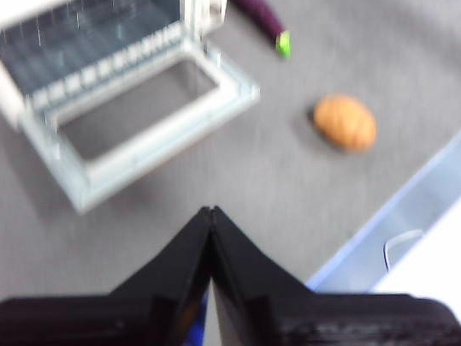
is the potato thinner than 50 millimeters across no
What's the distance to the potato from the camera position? 555 millimeters, roughly.
